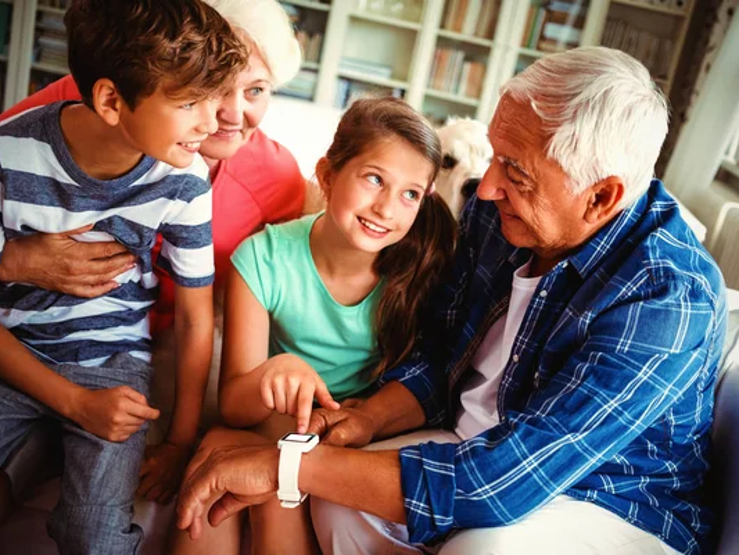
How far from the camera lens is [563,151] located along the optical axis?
124cm

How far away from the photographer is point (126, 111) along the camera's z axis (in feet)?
4.06

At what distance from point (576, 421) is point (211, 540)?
65 cm

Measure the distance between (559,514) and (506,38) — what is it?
149 inches

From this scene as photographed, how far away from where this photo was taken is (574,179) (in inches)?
49.8

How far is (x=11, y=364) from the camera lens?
1340 mm

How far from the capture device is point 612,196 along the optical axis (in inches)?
50.1

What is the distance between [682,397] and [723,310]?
19 cm

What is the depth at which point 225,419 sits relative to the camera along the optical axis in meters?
1.47

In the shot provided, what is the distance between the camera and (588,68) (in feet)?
4.14

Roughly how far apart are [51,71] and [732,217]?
374cm

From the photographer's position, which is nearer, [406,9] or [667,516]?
[667,516]

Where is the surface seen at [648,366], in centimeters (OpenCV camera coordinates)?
(41, 13, 115)

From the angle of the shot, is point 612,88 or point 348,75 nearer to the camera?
point 612,88

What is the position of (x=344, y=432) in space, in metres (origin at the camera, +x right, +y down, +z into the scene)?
(-0.04, 0.27, 1.37)

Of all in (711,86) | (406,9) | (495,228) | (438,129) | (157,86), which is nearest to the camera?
(157,86)

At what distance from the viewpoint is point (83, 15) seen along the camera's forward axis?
1.23 meters

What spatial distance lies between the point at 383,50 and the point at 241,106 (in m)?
3.36

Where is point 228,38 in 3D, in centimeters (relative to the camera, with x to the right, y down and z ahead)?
(-23, -40, 129)

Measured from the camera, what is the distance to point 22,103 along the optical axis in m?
1.69

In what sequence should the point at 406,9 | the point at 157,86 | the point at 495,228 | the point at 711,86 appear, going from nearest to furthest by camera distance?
the point at 157,86 < the point at 495,228 < the point at 711,86 < the point at 406,9

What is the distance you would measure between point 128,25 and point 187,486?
72cm

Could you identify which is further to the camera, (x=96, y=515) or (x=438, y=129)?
(x=438, y=129)
